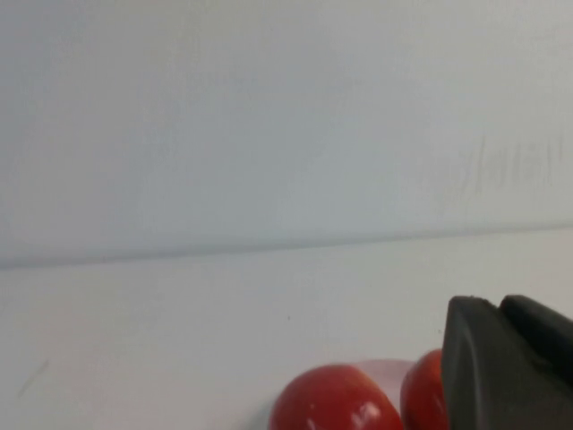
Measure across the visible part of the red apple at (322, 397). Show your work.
Actual span ≈ 6.6 cm
Edges: (278, 397), (387, 397)
Span in pixels = 387 − 278 = 109 px
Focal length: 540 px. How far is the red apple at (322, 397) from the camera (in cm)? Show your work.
Depth = focal length × actual span ÷ span in pixels = 540 × 6.6 ÷ 109 = 32.7 cm
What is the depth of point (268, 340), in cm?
54.6
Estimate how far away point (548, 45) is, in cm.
71.6
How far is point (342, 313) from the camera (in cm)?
59.1
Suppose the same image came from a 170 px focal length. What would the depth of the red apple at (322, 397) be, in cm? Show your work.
Depth = focal length × actual span ÷ span in pixels = 170 × 6.6 ÷ 109 = 10.3 cm
